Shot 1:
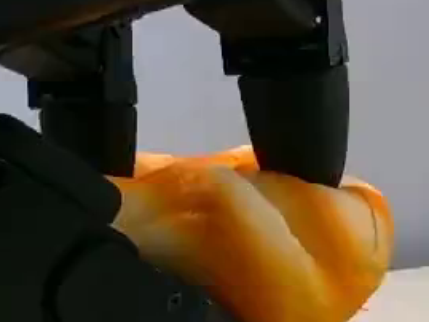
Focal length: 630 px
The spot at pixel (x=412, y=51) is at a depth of 0.42 m.
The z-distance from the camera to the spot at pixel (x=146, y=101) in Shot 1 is 0.44 m.
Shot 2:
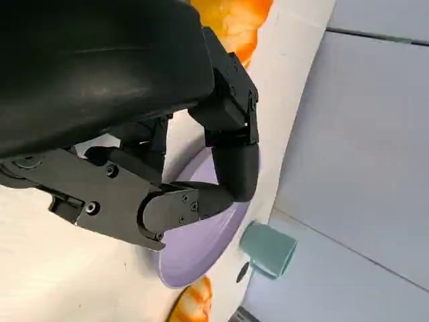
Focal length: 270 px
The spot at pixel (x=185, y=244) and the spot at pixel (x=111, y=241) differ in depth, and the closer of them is the spot at pixel (x=111, y=241).
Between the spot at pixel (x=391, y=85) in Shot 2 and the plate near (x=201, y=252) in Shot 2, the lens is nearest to the plate near (x=201, y=252) in Shot 2.
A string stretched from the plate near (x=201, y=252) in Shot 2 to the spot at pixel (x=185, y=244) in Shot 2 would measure 0.05 m.
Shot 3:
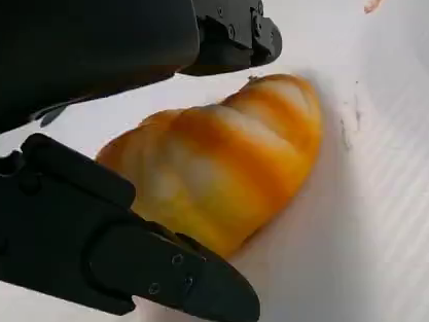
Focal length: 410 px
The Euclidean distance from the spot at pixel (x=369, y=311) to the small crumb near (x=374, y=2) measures 0.16 m.
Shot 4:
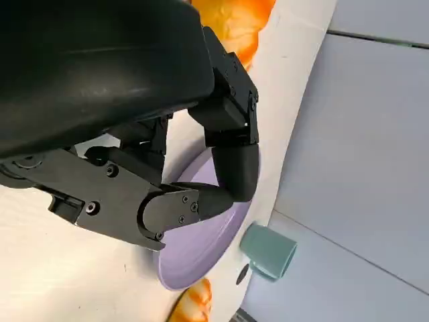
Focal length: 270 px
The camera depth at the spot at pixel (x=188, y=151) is 0.27 m.
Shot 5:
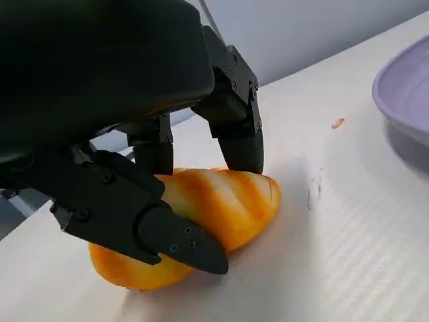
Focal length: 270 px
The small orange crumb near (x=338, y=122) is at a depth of 0.21 m.
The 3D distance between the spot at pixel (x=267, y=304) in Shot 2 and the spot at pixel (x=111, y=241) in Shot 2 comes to 0.66 m.
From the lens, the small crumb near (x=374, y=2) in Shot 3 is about 0.20 m away.
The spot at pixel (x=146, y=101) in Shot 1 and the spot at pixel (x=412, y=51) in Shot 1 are 0.19 m apart.
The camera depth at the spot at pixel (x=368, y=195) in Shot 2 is 0.50 m.
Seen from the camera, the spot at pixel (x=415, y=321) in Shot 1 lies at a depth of 0.34 m.
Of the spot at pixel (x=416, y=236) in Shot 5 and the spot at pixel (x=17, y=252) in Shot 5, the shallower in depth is the spot at pixel (x=416, y=236) in Shot 5.
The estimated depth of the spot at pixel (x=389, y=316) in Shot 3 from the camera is 0.10 m.
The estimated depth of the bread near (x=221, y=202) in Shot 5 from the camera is 0.13 m.
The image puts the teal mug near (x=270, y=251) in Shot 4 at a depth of 0.50 m.
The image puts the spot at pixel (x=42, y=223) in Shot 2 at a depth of 0.17 m.
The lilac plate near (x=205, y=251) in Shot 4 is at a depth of 0.38 m.
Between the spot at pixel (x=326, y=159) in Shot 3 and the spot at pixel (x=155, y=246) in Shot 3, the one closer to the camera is the spot at pixel (x=155, y=246) in Shot 3.
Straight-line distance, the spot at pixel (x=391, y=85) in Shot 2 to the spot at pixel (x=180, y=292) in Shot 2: 0.47 m.
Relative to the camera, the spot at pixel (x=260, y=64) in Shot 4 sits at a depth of 0.32 m.
